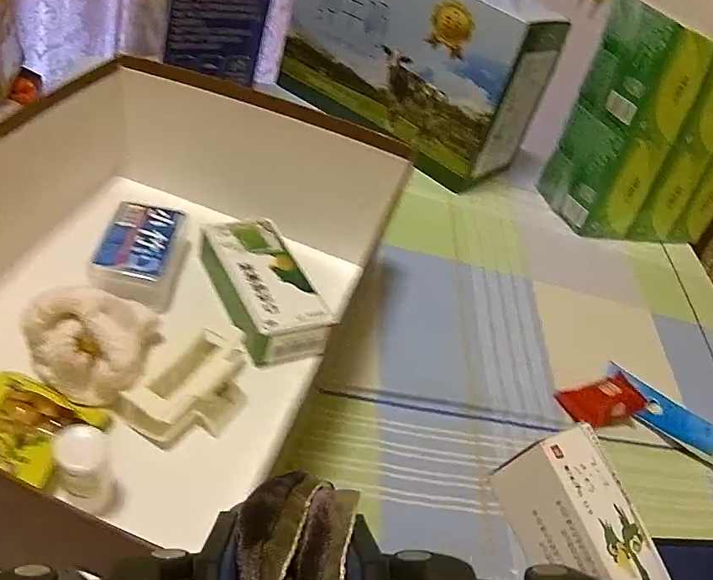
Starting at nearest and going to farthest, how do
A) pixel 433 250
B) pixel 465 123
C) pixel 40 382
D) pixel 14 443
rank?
1. pixel 14 443
2. pixel 40 382
3. pixel 433 250
4. pixel 465 123

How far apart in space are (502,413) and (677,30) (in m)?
0.41

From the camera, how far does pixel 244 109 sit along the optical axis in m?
0.46

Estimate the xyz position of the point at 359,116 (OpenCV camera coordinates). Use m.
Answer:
(0.005, -0.195, 0.685)

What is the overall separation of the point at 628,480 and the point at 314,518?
372 millimetres

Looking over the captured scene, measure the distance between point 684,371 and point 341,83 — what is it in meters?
0.47

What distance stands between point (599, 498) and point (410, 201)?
0.46 meters

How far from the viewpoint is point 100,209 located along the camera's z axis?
0.48 metres

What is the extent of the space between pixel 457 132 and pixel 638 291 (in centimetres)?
25.2

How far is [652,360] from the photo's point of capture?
21.34 inches

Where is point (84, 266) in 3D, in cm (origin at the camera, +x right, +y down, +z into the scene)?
(-19.6, -2.1, 42.7)

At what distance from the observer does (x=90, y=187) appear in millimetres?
480

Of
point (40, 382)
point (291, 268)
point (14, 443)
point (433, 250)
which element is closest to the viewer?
point (14, 443)

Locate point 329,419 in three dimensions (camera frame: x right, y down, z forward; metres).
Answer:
(-0.017, 0.081, 0.390)

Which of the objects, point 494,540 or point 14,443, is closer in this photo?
point 14,443

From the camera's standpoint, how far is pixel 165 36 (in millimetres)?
495

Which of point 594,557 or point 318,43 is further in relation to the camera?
point 318,43

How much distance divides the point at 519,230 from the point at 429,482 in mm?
341

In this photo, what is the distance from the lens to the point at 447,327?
1.606 ft

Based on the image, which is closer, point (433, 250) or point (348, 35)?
point (433, 250)

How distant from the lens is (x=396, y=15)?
23.75 inches

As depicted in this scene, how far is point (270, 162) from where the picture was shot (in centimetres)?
47.5

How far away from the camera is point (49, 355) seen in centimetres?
32.7
